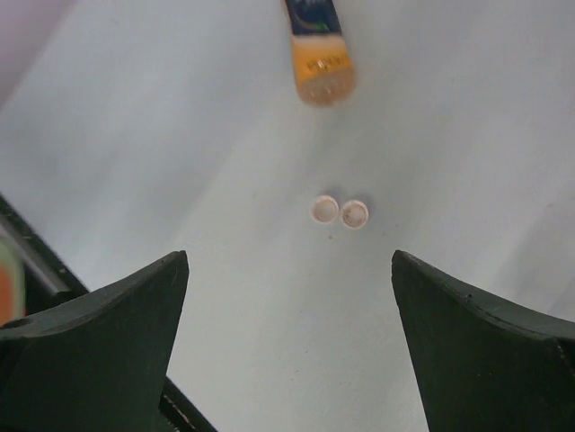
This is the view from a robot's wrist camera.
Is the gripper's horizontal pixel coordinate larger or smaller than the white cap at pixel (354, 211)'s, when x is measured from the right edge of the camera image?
Larger
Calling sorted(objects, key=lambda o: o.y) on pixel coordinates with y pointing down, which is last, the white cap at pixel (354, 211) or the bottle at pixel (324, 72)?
The white cap
